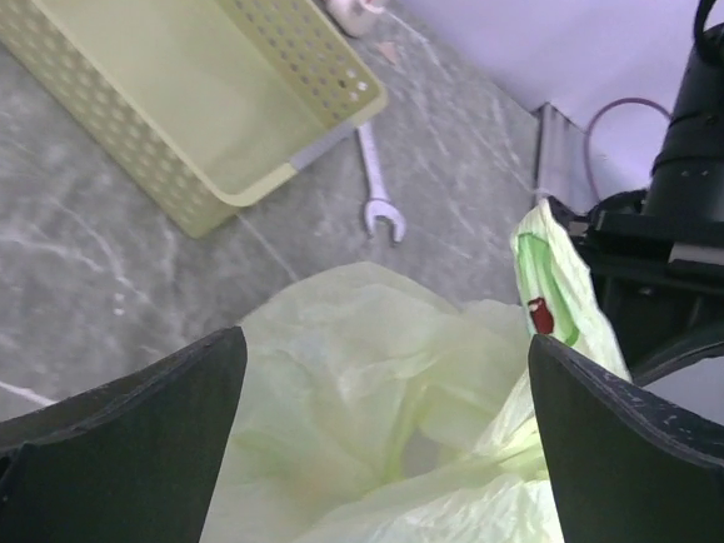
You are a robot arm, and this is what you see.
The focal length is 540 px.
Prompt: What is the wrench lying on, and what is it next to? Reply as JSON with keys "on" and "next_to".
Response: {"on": "grey marbled surface", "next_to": "pale yellow basket"}

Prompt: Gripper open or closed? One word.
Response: Open

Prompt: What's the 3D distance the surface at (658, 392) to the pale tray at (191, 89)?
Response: 66.9cm

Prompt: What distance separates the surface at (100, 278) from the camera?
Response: 38.3cm

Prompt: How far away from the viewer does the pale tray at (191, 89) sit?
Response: 47.7cm

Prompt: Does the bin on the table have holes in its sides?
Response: Yes, its sides are perforated with small holes.

